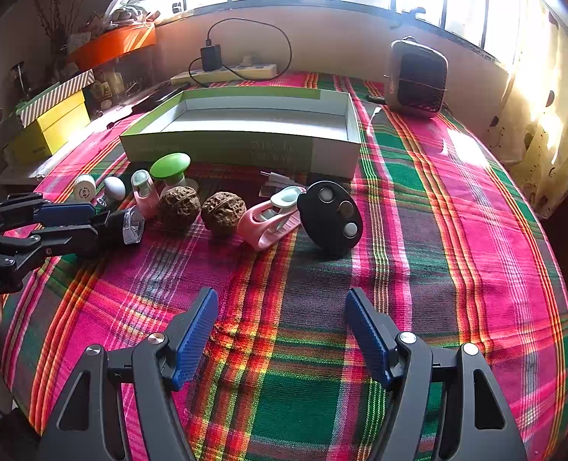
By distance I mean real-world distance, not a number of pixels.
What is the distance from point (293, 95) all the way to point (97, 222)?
26.8 centimetres

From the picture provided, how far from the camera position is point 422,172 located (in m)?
0.208

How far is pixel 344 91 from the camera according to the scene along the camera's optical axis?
0.385m

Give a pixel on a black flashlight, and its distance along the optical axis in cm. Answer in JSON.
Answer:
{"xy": [124, 224], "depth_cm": 13.2}

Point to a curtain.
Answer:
(537, 130)

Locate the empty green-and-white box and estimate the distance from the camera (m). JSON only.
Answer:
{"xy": [220, 149], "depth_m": 0.189}

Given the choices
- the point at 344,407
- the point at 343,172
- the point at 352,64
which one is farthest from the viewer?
the point at 352,64

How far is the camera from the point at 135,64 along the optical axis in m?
0.422

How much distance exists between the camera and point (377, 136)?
0.253 metres

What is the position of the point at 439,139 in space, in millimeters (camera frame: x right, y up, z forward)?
(234, 137, 274)

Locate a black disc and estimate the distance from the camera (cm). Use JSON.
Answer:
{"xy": [331, 215], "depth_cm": 13.7}

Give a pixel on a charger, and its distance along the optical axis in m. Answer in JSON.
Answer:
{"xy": [211, 58], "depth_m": 0.418}

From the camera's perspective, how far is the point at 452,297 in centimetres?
11.9

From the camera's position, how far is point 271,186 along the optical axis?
17.0 cm

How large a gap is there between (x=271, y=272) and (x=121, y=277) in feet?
0.339

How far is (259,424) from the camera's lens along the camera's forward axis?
3.13 inches

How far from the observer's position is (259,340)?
10.8 cm

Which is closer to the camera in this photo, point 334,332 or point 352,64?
point 334,332

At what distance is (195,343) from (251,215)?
79 millimetres

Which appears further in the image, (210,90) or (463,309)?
(210,90)

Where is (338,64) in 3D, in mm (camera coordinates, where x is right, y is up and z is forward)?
(142, 428, 479)

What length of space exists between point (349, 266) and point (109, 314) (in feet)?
0.504
